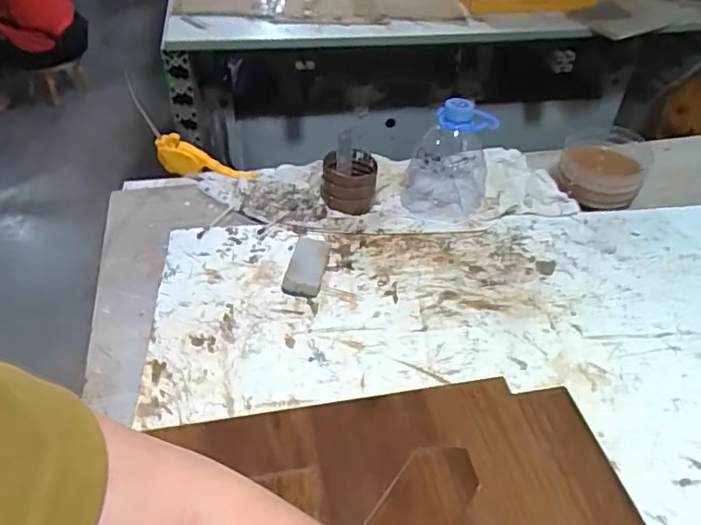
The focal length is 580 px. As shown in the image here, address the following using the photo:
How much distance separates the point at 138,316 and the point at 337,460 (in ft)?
1.015

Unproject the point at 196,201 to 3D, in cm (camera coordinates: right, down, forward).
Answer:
(-19.1, -7.5, 71.3)

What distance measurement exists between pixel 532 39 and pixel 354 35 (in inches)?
15.83

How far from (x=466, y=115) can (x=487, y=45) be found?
31.90 inches

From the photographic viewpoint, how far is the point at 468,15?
1250mm

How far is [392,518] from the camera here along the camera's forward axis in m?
0.320

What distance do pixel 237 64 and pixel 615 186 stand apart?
5.104 ft

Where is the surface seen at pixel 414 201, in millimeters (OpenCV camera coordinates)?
(80, -75, 716)

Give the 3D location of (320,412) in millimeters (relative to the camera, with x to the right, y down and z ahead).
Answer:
(-19, 96, 367)

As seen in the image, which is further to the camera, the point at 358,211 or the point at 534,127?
the point at 534,127

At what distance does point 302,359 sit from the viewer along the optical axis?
1.726 feet

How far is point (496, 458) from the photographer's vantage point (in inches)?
13.83

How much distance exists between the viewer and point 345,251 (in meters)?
0.641

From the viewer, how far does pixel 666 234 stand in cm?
67.5

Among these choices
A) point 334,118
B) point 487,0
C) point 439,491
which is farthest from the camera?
point 334,118

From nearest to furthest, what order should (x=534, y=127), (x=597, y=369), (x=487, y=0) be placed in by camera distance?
(x=597, y=369) → (x=487, y=0) → (x=534, y=127)

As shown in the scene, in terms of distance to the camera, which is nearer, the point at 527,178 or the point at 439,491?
the point at 439,491

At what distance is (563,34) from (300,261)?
0.973 m

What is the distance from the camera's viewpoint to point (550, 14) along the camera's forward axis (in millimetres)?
1289

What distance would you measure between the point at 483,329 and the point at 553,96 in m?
1.378

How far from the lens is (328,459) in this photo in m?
0.342

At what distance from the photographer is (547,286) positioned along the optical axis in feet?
1.983

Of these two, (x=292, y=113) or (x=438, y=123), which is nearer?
(x=438, y=123)
